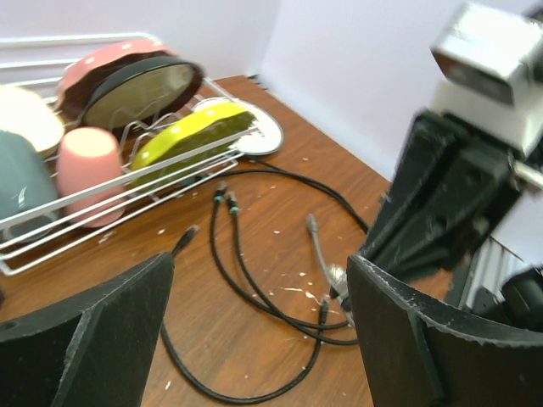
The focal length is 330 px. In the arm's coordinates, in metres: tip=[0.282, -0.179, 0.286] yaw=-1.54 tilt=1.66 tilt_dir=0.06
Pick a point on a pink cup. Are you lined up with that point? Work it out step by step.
Pink cup: at (89, 163)
Spot straight below the gripper: below the image
Error right in the image ≈ -0.157 m
Error up in the image ≈ 0.204 m
Image right, in the arm's axes = (cos(yaw), sin(yaw)) = (cos(-1.54), sin(-1.54)) = (0.031, -1.000)
Image up, in the arm's axes = (-sin(yaw), cos(yaw)) = (1.000, 0.031)
Move = error right × image right + error up × image up = -0.157 × (0.031, -1.000) + 0.204 × (1.000, 0.031) = (0.199, 0.163) m
Goal = tip + move = (0.282, -0.179) + (0.199, 0.163) = (0.481, -0.016) m
Distance to move = √(0.199² + 0.163²) = 0.257 m
Lined up (within 0.02 m)? 0.257 ≥ 0.02, so no
